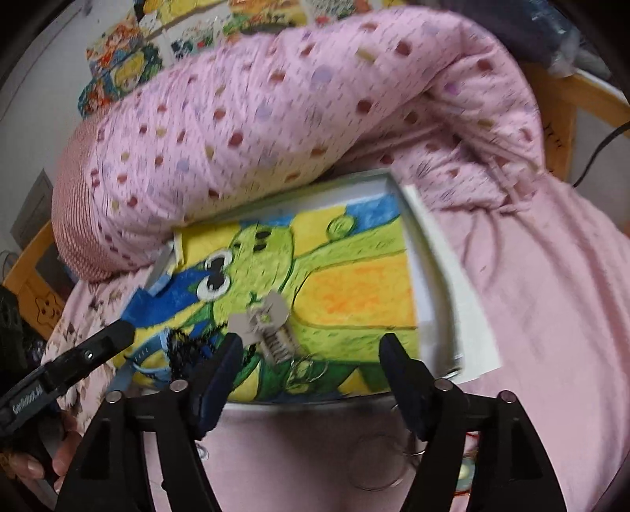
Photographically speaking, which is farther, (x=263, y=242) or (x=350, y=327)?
(x=263, y=242)

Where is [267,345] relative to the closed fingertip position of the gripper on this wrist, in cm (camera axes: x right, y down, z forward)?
(-3.5, 1.7, 4.7)

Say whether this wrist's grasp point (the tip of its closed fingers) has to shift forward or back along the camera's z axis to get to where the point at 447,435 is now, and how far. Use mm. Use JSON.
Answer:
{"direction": "back", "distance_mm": 79}

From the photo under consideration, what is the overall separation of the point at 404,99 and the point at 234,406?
0.340m

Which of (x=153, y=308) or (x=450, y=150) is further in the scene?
(x=153, y=308)

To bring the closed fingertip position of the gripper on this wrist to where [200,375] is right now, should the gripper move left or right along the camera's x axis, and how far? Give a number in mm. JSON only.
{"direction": "left", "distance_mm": 45}

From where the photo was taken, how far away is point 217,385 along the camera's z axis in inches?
3.23

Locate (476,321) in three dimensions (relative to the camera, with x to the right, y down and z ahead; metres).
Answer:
(0.134, 0.038, 0.161)

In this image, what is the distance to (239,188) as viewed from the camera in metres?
0.256

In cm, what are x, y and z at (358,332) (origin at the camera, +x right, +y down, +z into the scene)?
(3.8, 4.8, 19.3)

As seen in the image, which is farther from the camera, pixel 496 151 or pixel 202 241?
pixel 202 241

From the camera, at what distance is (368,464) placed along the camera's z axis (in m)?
0.124

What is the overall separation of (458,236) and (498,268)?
60 mm

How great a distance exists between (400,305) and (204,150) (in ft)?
0.853

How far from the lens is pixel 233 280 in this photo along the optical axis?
28.1cm

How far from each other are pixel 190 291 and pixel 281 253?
0.135 m

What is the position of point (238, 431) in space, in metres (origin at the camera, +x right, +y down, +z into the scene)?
(-0.060, 0.129, 0.163)

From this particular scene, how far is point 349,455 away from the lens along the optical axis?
13.2 centimetres

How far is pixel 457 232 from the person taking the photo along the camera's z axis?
22.7 cm

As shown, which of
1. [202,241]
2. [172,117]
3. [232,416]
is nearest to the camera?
[232,416]

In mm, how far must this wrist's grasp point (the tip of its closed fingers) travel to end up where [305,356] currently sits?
72

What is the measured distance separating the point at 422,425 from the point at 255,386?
0.154m

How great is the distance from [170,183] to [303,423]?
0.297 m

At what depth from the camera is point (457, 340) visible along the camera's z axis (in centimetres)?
13.2

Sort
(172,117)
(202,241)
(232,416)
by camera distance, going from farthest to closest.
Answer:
(202,241), (172,117), (232,416)

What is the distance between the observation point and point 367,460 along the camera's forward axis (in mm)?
126

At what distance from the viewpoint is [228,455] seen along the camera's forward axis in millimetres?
148
